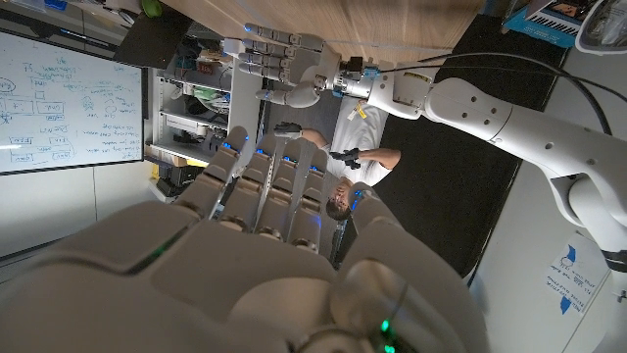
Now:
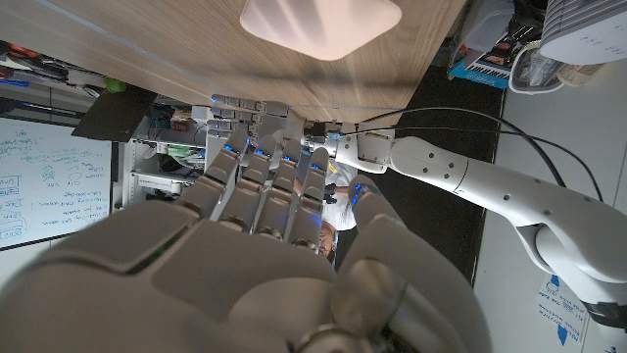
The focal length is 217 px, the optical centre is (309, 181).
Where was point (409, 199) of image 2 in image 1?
[432, 165]
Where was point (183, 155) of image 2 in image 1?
[209, 98]
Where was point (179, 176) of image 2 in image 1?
[205, 120]
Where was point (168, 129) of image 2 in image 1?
[193, 70]
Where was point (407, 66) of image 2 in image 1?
out of view
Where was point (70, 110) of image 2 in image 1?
[102, 41]
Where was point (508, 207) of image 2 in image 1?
[548, 156]
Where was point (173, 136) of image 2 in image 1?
[199, 78]
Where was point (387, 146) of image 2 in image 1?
[425, 90]
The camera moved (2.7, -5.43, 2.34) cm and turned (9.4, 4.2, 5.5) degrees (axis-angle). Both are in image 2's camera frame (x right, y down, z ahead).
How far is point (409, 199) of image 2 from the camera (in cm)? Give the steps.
Same point in image 1: (432, 165)
Lens distortion: small
With the camera's turn undone = (432, 165) rotated by (-9.4, -4.2, -5.5) degrees = (411, 190)
Parallax in y = 190 - 199 = -9 px, too small to triangulate
Estimated depth ≈ 175.9 cm
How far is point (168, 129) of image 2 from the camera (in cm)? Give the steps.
Same point in image 1: (193, 70)
Lens distortion: small, but non-square pixels can throw off triangulation
Estimated depth ≈ 210.3 cm
